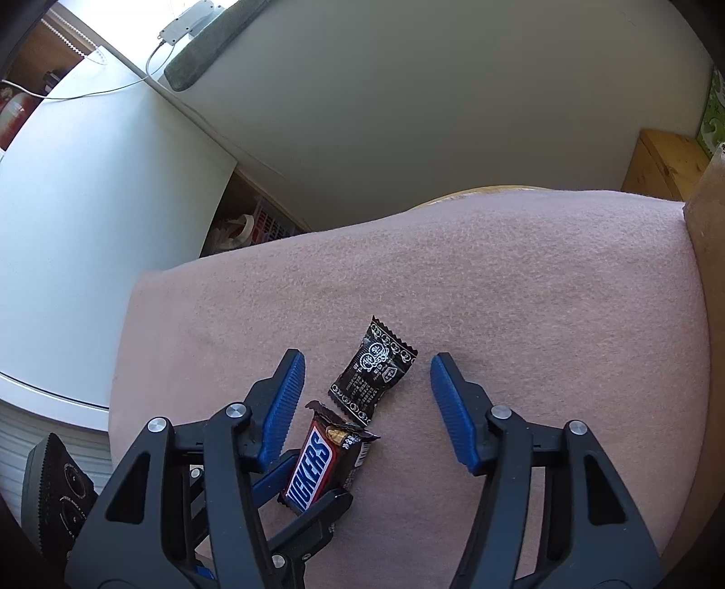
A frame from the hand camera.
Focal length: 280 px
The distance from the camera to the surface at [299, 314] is 16.6 cm.
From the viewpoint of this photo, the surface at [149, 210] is 41.0 cm away.
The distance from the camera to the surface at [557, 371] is 9.3 cm.
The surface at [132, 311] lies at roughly 32.5 cm from the camera.
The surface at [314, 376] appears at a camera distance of 14.6 cm.
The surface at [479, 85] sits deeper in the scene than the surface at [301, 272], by 17.4 cm.
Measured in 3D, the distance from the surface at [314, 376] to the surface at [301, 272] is 6.7 cm.
